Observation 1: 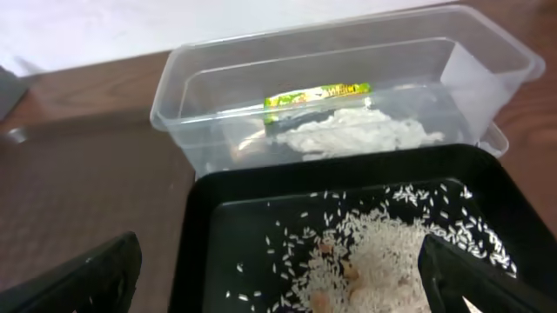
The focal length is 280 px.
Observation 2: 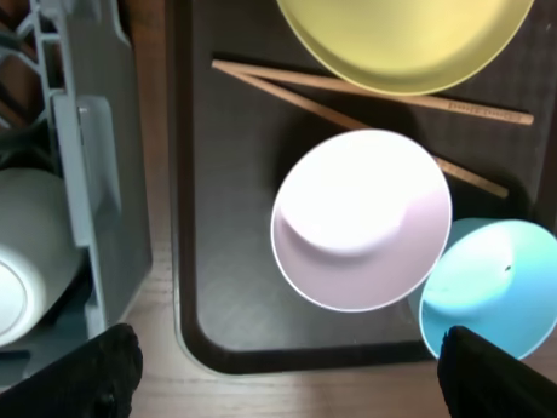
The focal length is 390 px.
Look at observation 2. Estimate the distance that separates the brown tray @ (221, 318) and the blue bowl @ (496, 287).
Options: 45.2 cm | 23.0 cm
23.0 cm
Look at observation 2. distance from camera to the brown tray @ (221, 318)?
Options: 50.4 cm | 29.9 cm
29.9 cm
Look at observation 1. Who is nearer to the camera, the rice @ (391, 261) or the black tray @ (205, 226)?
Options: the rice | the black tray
the rice
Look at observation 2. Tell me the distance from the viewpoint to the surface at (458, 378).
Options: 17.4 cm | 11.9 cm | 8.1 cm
8.1 cm
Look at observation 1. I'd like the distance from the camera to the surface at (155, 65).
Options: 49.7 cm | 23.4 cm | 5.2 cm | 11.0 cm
49.7 cm
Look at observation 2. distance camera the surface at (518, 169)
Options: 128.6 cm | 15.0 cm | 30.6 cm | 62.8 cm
30.6 cm
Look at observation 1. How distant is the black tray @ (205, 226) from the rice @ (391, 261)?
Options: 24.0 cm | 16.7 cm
16.7 cm
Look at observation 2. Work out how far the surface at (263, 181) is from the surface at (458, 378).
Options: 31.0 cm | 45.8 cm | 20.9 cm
20.9 cm
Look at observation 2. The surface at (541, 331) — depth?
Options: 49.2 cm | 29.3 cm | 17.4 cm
29.3 cm
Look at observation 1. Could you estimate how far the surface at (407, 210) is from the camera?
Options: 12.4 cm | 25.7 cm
25.7 cm
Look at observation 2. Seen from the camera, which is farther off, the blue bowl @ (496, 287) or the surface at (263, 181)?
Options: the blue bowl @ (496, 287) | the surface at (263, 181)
the blue bowl @ (496, 287)
